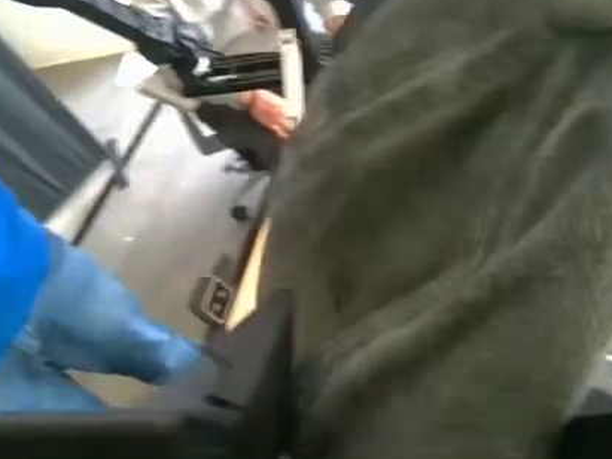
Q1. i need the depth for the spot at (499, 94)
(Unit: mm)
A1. 78 mm.

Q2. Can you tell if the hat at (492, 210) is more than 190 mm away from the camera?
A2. No.

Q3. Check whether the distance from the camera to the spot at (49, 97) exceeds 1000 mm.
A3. Yes.

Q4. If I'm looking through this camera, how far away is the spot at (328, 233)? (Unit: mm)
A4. 97 mm.

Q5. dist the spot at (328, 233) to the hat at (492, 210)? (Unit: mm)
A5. 33 mm.

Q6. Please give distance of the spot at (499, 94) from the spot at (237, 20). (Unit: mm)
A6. 1489 mm.

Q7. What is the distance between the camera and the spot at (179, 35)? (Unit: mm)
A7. 847 mm.

